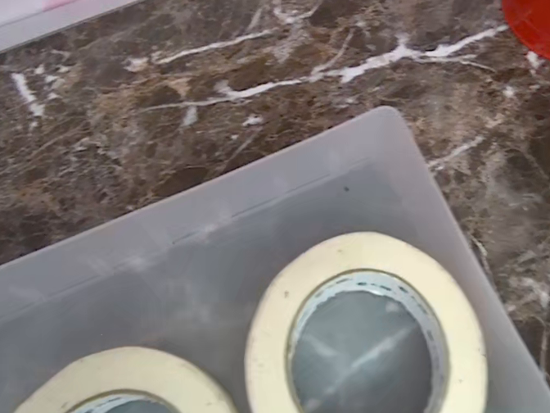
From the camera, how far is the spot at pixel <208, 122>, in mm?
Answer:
Maybe 363 millimeters.
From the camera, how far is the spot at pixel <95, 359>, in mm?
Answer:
Maybe 280 millimeters.
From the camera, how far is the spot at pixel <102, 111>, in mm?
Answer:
Maybe 371 millimeters.
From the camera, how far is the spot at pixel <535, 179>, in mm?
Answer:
Maybe 336 millimeters.
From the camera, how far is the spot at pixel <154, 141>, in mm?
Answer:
Maybe 362 millimeters.
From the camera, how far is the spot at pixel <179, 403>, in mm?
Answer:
Maybe 270 millimeters.
